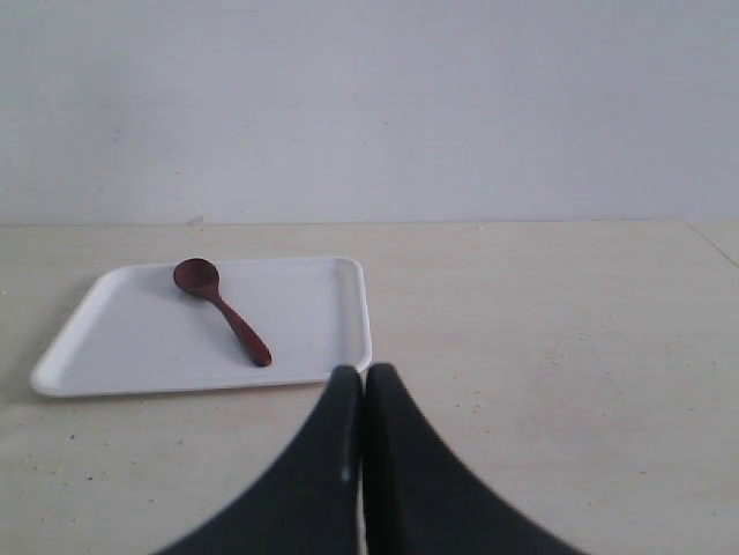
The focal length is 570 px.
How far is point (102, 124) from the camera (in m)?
0.64
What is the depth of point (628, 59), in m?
0.60
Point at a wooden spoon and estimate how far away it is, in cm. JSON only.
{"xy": [196, 276], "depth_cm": 56.6}
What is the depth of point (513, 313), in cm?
51.8
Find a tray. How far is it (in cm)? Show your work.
Location: (140, 335)
Edge pixels: (60, 334), (367, 316)
Size in pixels = sqrt((367 - 60)^2 + (334 - 316)^2) = 308 px
Physical size: about 26.0 cm
Depth = focal length * physical size / size in pixels = 570 * 26.0 / 308 = 48.1 cm
